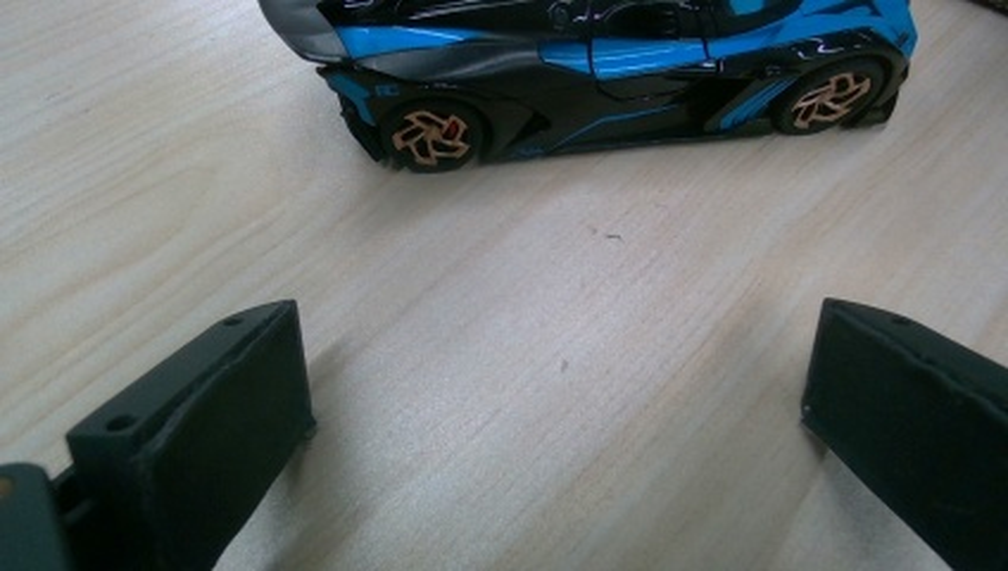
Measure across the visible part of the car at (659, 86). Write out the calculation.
Actual size ~ 12.6 cm
Edge pixels: (329, 86), (899, 86)
Size in pixels = 899 - 329 = 570 px
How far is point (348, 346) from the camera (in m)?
0.10
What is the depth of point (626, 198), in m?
0.12
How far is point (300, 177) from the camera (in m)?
0.12
